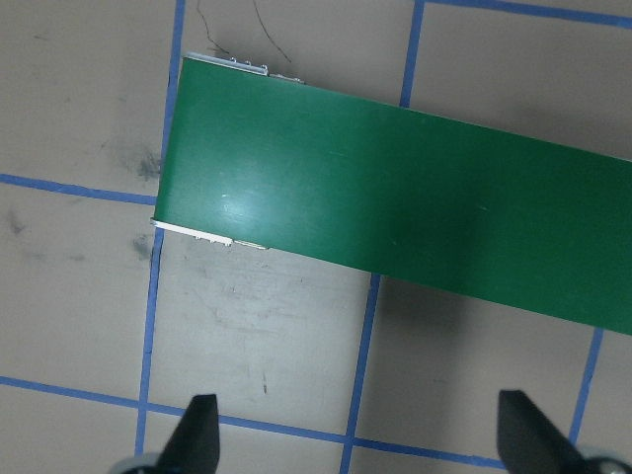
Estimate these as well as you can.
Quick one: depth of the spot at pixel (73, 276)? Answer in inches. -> 20.4 inches
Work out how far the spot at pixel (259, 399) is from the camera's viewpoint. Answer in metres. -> 0.521 metres
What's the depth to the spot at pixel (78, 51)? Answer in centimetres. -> 48.5 centimetres
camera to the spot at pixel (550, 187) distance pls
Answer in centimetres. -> 40.6 centimetres
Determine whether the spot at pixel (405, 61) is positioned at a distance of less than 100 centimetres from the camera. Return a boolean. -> true
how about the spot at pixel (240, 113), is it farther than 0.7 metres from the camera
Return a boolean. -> false
